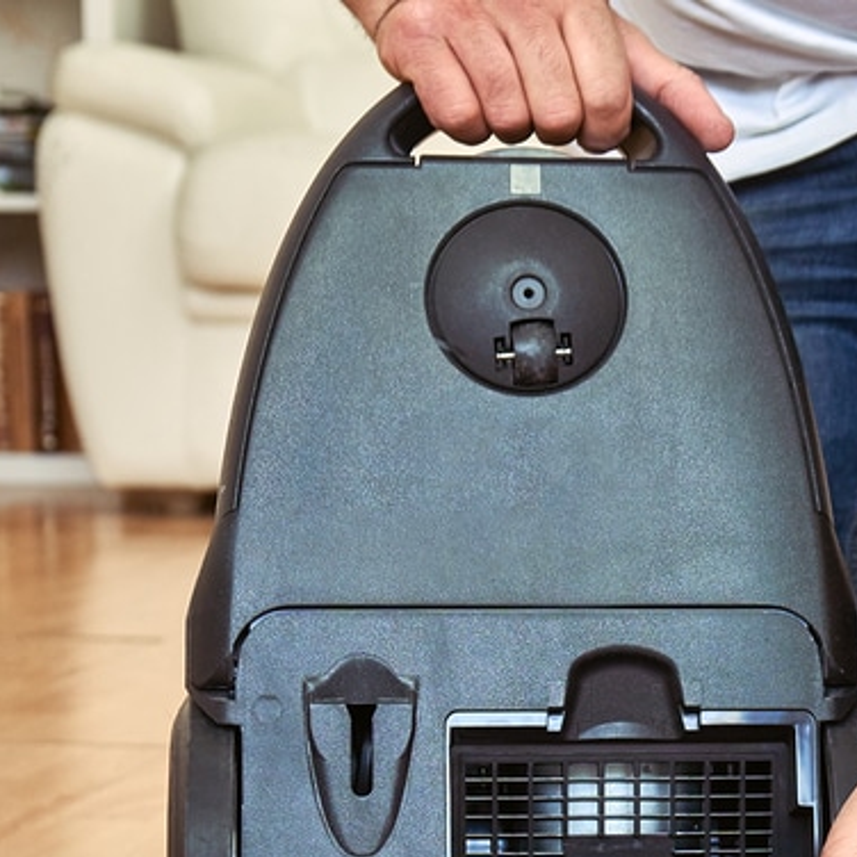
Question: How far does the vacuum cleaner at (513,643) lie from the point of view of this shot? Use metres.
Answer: ~1.476 metres

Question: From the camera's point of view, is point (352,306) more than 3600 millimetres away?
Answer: nope

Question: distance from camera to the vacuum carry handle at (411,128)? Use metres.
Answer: ~1.508 metres

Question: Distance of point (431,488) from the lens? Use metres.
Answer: ~1.474 metres

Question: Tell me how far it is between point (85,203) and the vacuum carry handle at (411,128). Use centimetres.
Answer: ~262.6 centimetres

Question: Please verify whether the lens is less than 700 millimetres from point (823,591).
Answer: nope

